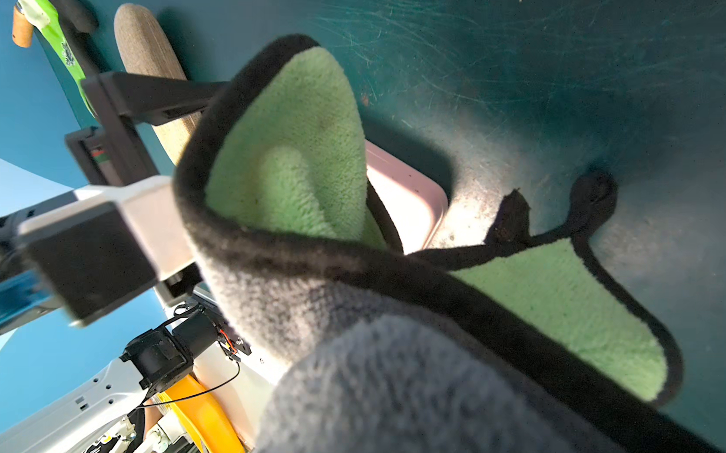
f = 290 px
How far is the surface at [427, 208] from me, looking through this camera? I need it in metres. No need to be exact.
Roughly 0.19 metres.
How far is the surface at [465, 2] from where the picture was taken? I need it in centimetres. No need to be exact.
Around 16 centimetres.
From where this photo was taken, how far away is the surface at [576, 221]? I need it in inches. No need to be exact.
6 inches, roughly.
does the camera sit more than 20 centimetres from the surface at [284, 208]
No
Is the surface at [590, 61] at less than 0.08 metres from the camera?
No
